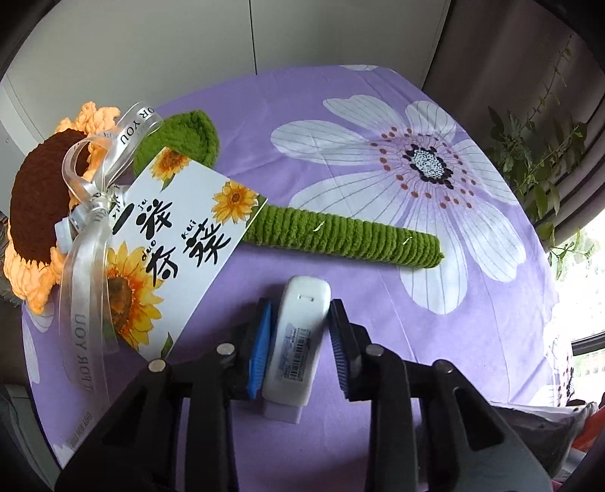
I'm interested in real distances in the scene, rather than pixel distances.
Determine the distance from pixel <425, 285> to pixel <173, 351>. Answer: Approx. 16.2 cm
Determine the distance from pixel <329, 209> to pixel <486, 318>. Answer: Approx. 14.2 cm
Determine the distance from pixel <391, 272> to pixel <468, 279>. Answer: Approx. 6.5 cm
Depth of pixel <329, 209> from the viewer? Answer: Approx. 15.4 cm
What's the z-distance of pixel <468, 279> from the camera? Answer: Approx. 13.6 cm
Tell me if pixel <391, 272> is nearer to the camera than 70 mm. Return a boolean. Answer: False
